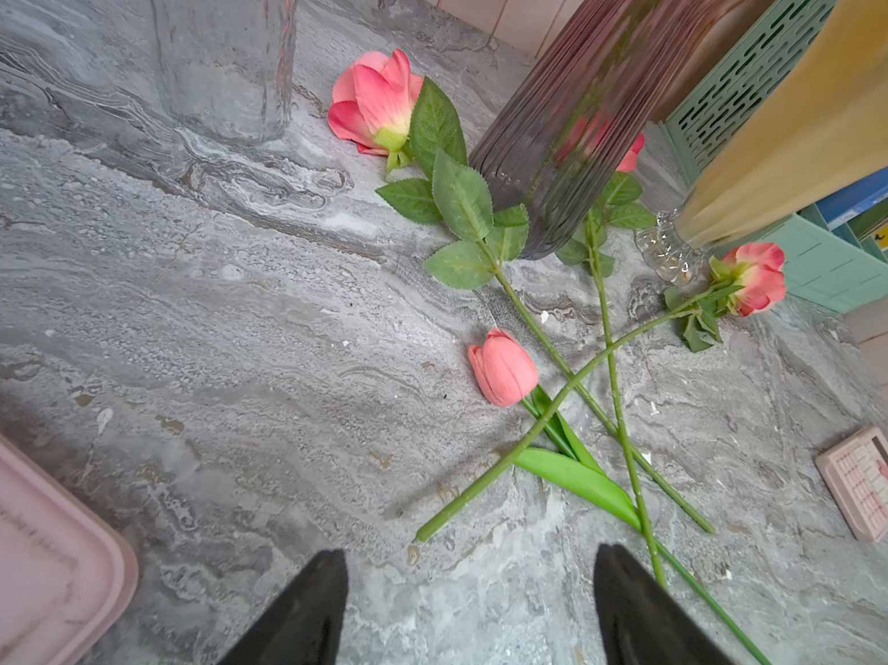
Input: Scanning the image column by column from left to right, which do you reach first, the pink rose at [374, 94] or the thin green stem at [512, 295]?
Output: The pink rose
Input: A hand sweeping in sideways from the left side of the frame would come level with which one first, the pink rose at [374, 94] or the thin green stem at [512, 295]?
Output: The pink rose
